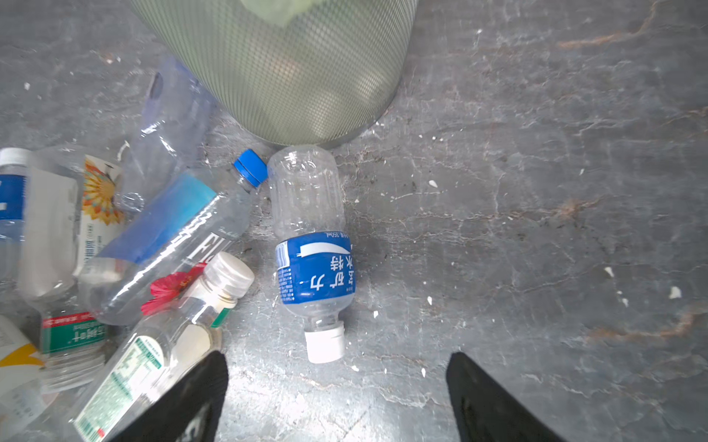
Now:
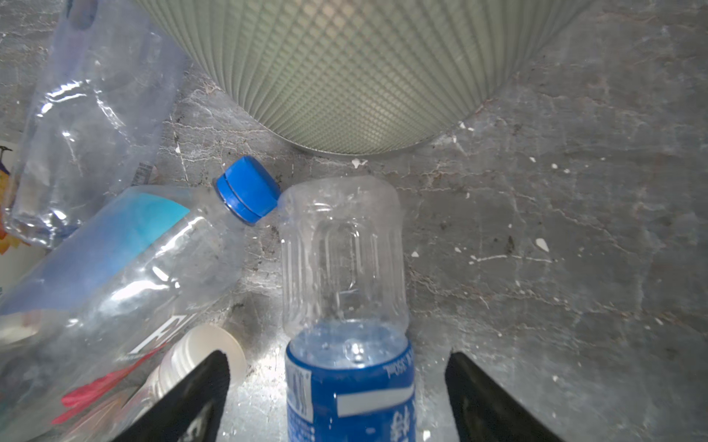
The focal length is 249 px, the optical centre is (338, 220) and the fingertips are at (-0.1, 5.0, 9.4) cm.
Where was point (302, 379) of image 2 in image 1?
[283, 248]
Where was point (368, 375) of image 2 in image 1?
[317, 235]
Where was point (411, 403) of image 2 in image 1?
[344, 256]
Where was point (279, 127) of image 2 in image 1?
[266, 134]
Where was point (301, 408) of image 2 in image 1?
[283, 263]
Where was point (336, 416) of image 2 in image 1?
[301, 256]
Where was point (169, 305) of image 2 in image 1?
[209, 228]
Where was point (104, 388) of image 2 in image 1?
[173, 288]
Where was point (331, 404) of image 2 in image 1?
[298, 251]
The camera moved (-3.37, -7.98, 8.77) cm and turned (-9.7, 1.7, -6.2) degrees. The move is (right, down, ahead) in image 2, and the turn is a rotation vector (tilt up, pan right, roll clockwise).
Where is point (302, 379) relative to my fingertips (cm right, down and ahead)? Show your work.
Same point in image 1: (283, 248)
Lens distortion: small
Without the rotation = (283, 248) rotated by (9.7, -1.7, 6.2) degrees = (275, 199)
Disparity in y = 199 - 379 = -180 px
Pixels from centre = 199 - 220 = -21 px
Depth = (focal length · move down - pixels from centre · move ahead) / disparity = (249 · (-7.98) - (-21) · 8.77) / (-180) = (-1987.02 - (-184.17)) / (-180) = -1802.85 / (-180) = 10.0 cm
Right of the camera ≈ -1.5 cm
Down from the camera ≈ 6.0 cm
From the fingertips = (right, down, depth) - fingertips = (-1.5, 6.0, 10.0) - (-0.1, 5.0, 9.4) = (-1.4, 1.0, 0.6) cm
Between the fingers? maybe
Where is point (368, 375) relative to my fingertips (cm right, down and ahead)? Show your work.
Same point in image 1: (317, 235)
Lens distortion: small
Without the rotation = (317, 235) rotated by (9.7, -1.7, 6.2) degrees = (310, 190)
Disparity in y = 190 - 375 = -185 px
Pixels from centre = 190 - 220 = -30 px
Depth = (focal length · move down - pixels from centre · move ahead) / disparity = (249 · (-7.98) - (-30) · 8.77) / (-185) = (-1987.02 - (-263.1)) / (-185) = -1723.92 / (-185) = 9.3 cm
Right of the camera ≈ 1.1 cm
Down from the camera ≈ 5.5 cm
From the fingertips = (right, down, depth) - fingertips = (1.1, 5.5, 9.3) - (-0.1, 5.0, 9.4) = (1.2, 0.5, -0.1) cm
Between the fingers? yes
